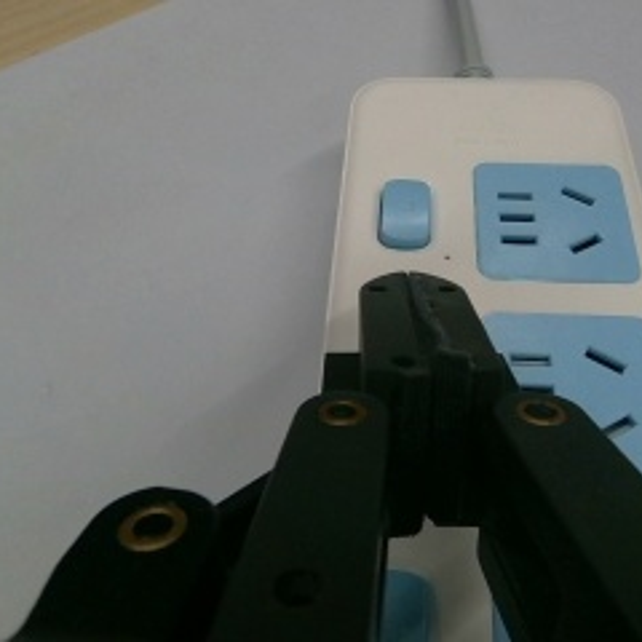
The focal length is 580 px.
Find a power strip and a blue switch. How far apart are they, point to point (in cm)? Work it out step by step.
Power strip: pixel (547, 132), depth ~ 14.5 cm
Blue switch: pixel (402, 212), depth ~ 13.0 cm
Gap across the image ~ 4.4 cm
Depth gap = 14.5 - 13.0 = 1.5 cm
Total distance = sqrt(gap across the image**2 + depth gap**2) = sqrt(4.4**2 + 1.5**2) = 4.6 cm
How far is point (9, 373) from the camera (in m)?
0.15
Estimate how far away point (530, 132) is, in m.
0.14
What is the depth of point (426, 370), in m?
0.08
